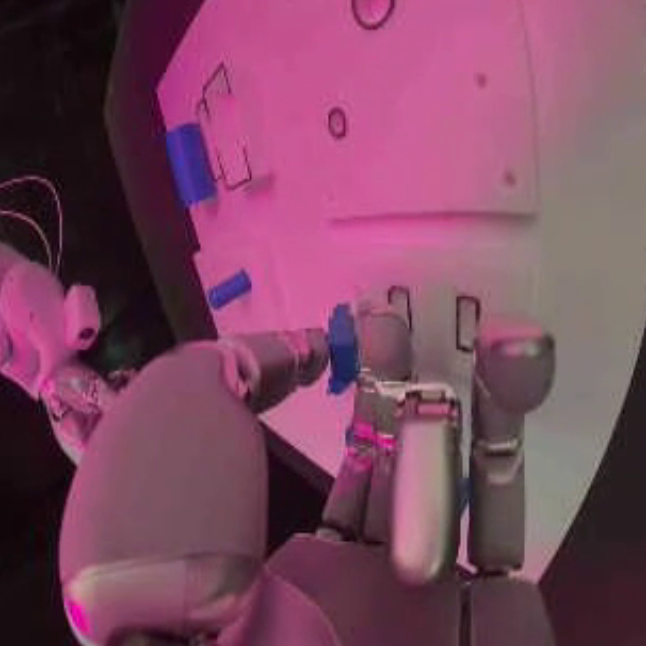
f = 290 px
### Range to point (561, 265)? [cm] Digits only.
9.2

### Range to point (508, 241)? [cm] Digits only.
10.5

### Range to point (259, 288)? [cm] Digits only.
26.3

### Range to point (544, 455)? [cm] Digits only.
12.1

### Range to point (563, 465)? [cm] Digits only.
11.3

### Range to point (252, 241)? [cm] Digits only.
24.8

